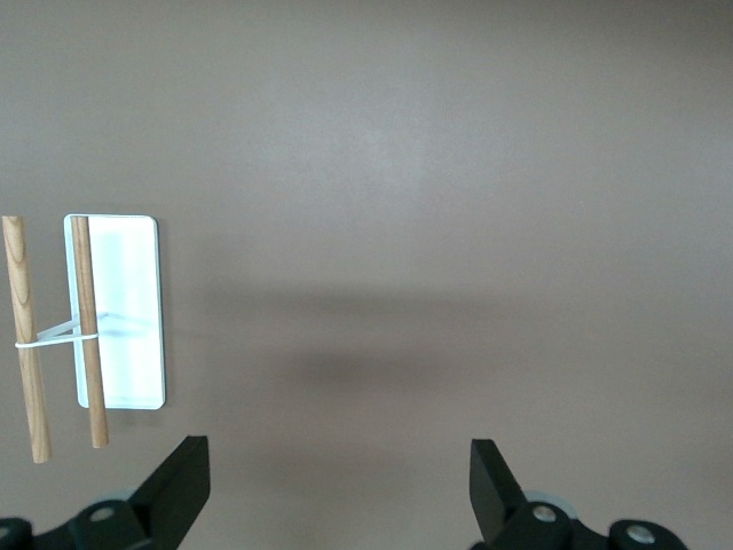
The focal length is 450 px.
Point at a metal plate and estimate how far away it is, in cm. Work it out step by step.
Location: (126, 262)
Edges: (110, 216), (119, 408)
Size in the image = √((119 - 110)² + (408 - 216)²) = 192 px
True size ≈ 23.6 cm
Depth = focal length × true size / size in the image = 450 × 23.6 / 192 = 55.3 cm
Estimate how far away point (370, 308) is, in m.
0.537
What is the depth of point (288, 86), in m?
0.497
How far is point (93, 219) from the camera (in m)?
0.513
